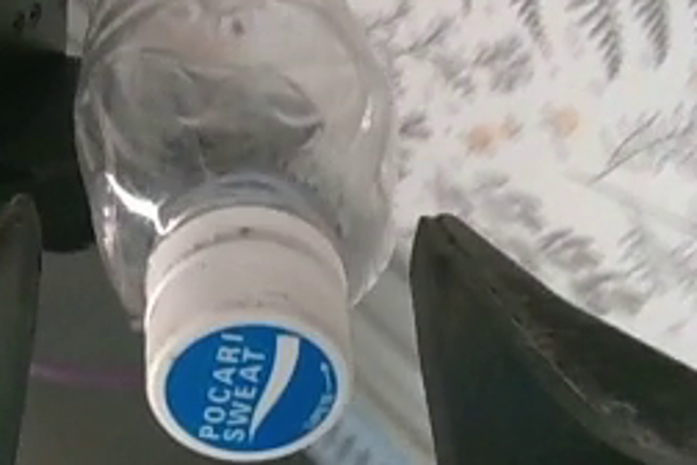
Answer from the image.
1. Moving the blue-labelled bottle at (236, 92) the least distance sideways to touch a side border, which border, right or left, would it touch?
left
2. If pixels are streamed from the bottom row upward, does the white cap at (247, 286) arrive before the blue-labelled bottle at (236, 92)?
yes
